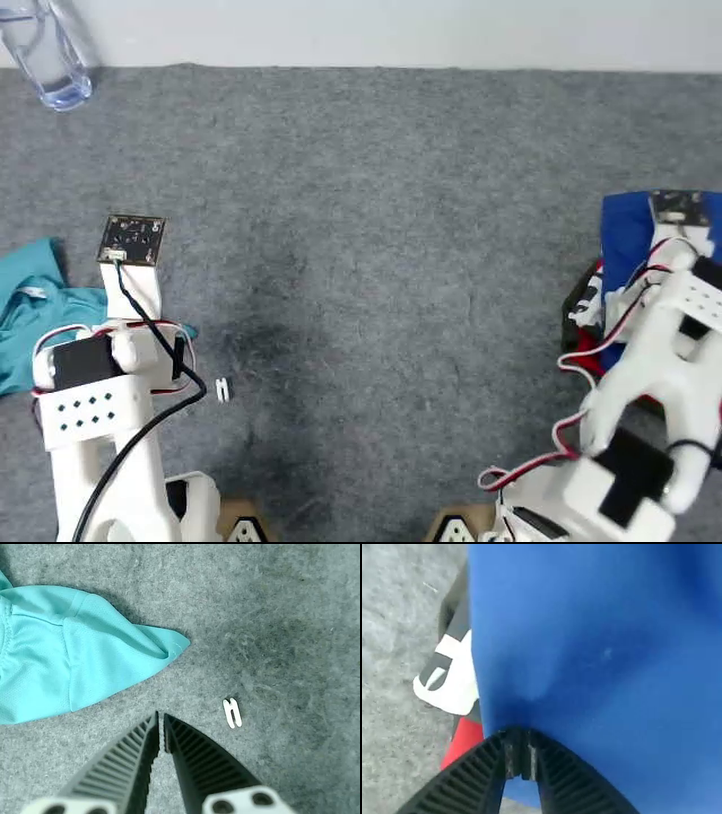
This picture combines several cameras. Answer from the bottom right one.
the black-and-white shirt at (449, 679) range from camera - 13.5 centimeters
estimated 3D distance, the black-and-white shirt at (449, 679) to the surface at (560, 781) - 6.3 centimeters
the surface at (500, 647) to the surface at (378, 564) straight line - 7.5 centimeters
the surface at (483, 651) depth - 13.5 centimeters
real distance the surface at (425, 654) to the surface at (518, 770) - 7.9 centimeters
